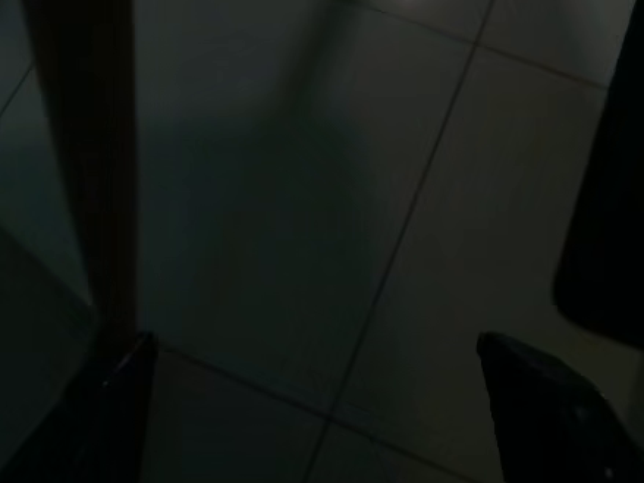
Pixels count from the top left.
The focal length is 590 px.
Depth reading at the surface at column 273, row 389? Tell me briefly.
Roughly 26.4 inches.
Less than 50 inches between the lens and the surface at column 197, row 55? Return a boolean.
true
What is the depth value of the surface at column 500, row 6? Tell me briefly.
Somewhere near 36.2 inches.
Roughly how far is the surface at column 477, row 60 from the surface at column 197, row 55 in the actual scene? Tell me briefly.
I'd say 16.1 inches.
